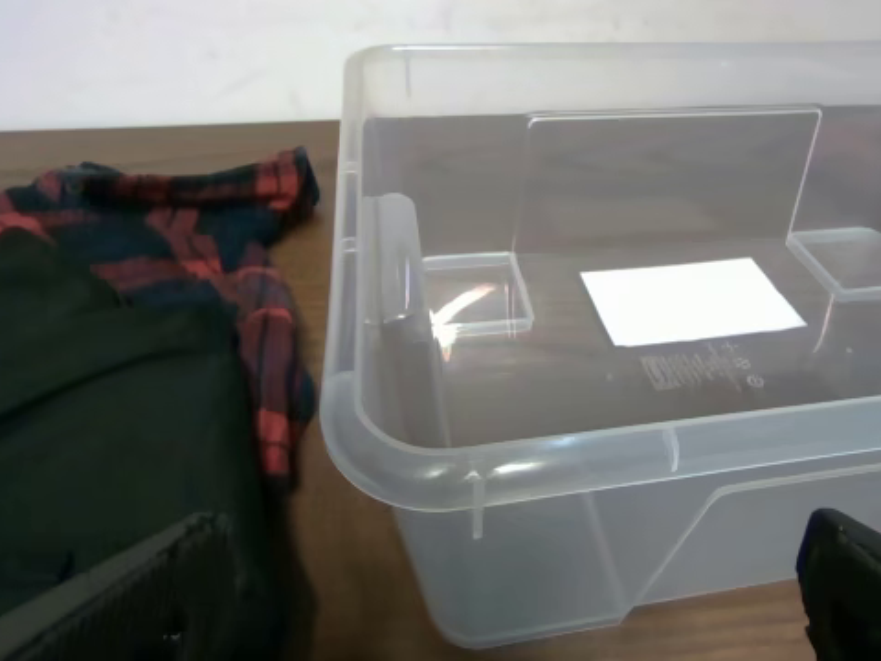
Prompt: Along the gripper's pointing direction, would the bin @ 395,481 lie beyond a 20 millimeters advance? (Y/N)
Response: Y.

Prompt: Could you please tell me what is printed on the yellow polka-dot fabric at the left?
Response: The patterned fabric at the left is actually plaid in red and dark blue, not yellow with polka dots.

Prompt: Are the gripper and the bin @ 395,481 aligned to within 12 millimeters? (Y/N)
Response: N.

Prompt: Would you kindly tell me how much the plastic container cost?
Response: Sorry, the photo can't show that.

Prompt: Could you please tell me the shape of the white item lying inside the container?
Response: Roughly rectangular

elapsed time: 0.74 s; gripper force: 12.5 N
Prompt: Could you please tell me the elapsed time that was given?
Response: The elapsed time given is 0.74 s.

